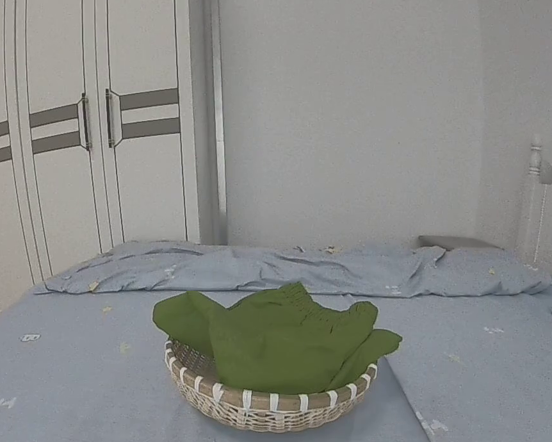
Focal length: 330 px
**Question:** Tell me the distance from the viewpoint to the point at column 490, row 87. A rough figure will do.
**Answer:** Around 1.8 metres

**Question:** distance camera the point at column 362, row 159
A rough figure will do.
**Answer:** Around 1.9 metres

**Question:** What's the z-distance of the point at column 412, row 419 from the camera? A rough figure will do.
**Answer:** Around 0.4 metres

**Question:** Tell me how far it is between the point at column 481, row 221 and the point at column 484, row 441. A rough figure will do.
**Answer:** Around 1.9 metres

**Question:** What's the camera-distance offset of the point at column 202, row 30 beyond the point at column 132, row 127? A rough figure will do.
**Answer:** Around 0.3 metres

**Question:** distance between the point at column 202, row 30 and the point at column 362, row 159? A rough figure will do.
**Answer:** Around 1.1 metres

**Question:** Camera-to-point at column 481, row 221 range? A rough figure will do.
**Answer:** Around 1.9 metres

